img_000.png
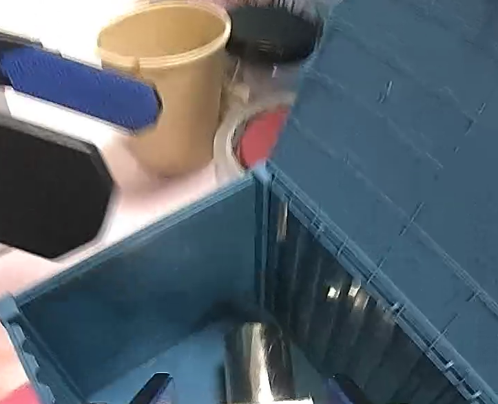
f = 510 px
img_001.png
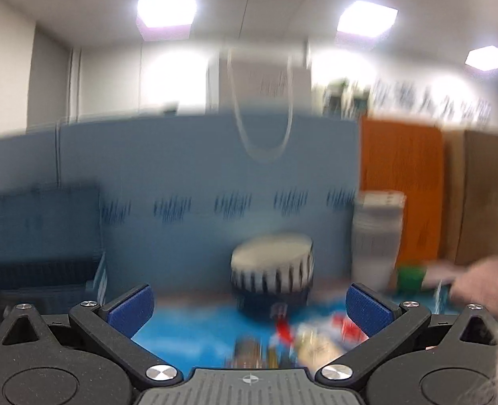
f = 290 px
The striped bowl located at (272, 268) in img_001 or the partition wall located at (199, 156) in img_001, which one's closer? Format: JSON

{"value": "striped bowl"}

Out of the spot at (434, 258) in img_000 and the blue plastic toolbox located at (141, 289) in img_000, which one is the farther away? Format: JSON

{"value": "blue plastic toolbox located at (141, 289) in img_000"}

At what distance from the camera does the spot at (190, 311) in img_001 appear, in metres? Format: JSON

{"value_m": 0.389}

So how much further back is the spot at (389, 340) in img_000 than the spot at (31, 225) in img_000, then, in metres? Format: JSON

{"value_m": 0.098}

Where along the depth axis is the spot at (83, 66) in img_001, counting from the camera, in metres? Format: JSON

{"value_m": 3.527}

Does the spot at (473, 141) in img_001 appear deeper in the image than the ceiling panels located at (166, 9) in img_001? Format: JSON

{"value": false}

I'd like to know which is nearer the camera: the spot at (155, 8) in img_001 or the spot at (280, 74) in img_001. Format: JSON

{"value": "spot at (280, 74) in img_001"}

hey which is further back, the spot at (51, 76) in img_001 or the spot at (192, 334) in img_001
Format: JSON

{"value": "spot at (51, 76) in img_001"}

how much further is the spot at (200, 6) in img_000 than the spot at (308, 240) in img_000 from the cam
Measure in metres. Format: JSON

{"value_m": 0.110}

